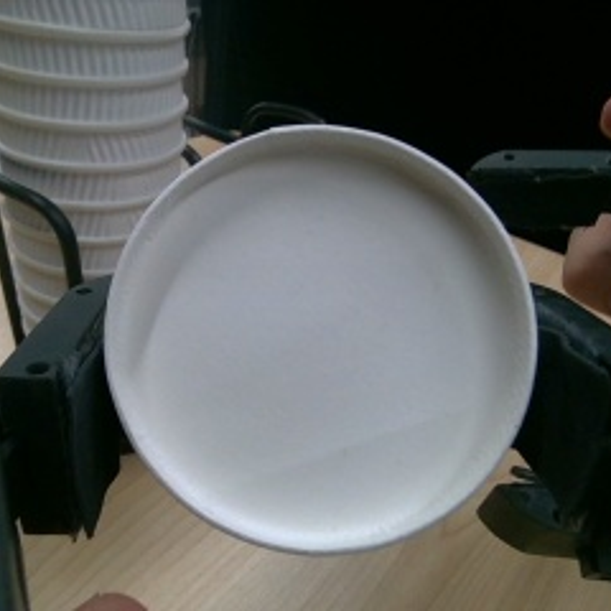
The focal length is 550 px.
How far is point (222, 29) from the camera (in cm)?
148.3
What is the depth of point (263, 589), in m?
0.22
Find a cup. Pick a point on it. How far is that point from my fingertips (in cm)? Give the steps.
Where the fingertips would meet: pixel (299, 342), depth: about 11.4 cm
Cup: pixel (322, 334), depth: about 7.9 cm
Forward = object depth - fingertip depth = 7.9 - 11.4 = -3.5 cm
Right of the fingertips: about 0.0 cm
Down from the fingertips: about -0.3 cm
Straight-line distance = sqrt(forward^2 + right^2 + down^2) = sqrt((-3.5)^2 + 0.0^2 + (-0.3)^2) = 3.5 cm
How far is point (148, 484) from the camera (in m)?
0.26
